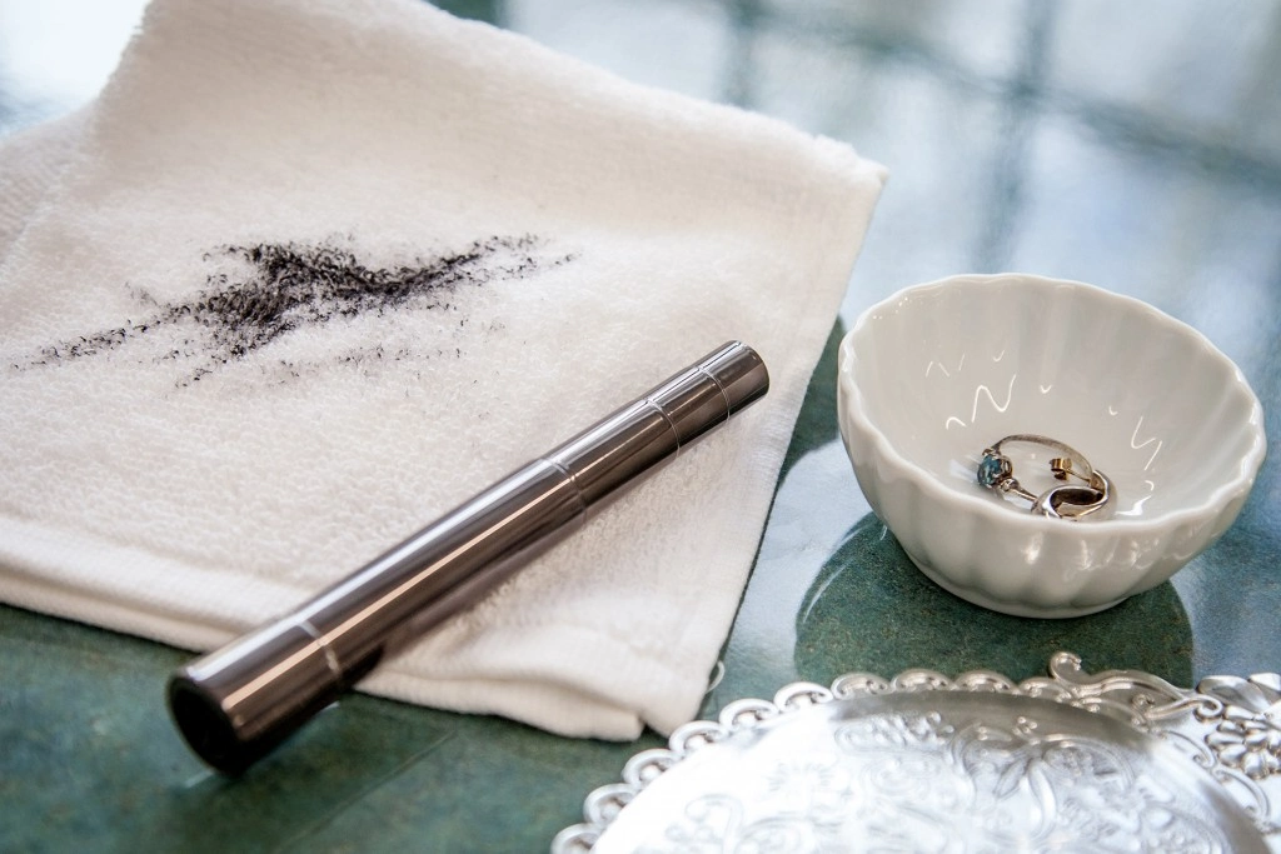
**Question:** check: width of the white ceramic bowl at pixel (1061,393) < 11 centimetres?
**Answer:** Yes

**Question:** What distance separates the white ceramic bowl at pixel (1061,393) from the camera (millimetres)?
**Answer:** 364 millimetres

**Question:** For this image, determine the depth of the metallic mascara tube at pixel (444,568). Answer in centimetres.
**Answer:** 30.5 centimetres

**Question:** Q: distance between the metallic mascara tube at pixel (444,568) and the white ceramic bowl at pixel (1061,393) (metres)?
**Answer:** 0.126 metres

